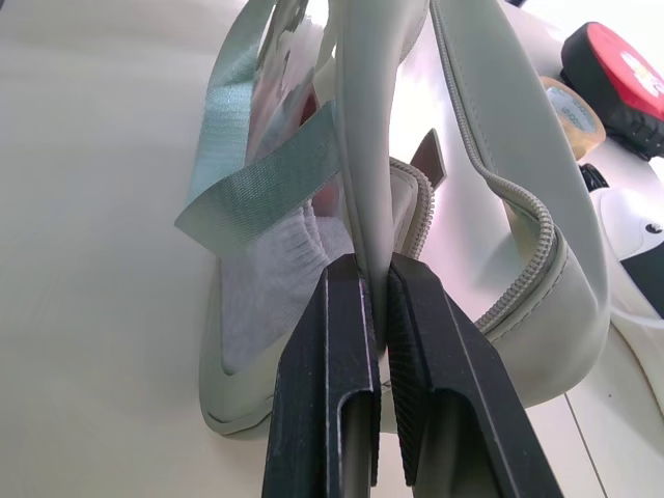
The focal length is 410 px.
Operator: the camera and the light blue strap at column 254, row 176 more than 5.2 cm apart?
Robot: Yes.
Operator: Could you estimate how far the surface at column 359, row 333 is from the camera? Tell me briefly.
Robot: 6.5 cm from the camera.
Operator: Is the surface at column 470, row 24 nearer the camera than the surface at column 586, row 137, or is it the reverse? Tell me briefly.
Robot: The closer one is the surface at column 470, row 24.
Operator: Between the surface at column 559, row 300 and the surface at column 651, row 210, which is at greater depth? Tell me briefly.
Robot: The surface at column 651, row 210 is the more distant one.
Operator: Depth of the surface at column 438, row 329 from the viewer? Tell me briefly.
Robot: Close to 6.6 cm.
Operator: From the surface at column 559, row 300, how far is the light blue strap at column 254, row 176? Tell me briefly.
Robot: Straight line: 7.9 cm.
